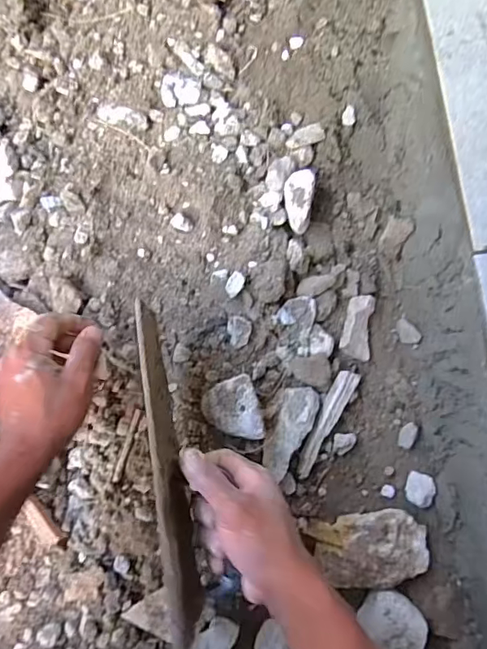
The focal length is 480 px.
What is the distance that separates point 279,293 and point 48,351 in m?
0.25

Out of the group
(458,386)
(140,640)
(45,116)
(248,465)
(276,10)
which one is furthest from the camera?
(276,10)

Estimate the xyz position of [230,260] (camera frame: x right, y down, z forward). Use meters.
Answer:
(-0.015, -0.075, 0.566)

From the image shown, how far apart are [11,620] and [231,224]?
48.8cm

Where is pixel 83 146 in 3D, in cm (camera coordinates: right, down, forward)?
(-19.6, -21.8, 59.2)

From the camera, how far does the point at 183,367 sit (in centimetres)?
53.8

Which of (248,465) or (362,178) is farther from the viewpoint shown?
(362,178)

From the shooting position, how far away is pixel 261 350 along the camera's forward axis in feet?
1.78

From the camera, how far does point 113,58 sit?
63.0cm

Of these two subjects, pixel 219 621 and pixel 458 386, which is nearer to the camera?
pixel 219 621

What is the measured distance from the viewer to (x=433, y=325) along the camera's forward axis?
574mm

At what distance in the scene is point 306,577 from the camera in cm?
36.8

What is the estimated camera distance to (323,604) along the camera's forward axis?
1.174ft

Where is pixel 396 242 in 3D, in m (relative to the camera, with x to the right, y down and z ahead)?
(0.190, -0.101, 0.601)

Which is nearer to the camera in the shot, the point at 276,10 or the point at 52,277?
the point at 52,277

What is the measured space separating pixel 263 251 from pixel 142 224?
14.8cm

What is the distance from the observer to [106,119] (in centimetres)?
60.2

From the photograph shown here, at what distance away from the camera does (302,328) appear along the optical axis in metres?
0.56

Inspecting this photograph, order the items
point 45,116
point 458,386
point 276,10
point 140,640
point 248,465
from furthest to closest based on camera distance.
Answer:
point 276,10
point 45,116
point 458,386
point 140,640
point 248,465

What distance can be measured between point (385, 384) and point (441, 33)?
45.4 centimetres

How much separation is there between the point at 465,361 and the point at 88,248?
44.2 centimetres

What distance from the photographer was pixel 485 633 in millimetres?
517

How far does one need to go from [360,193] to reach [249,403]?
1.054 feet
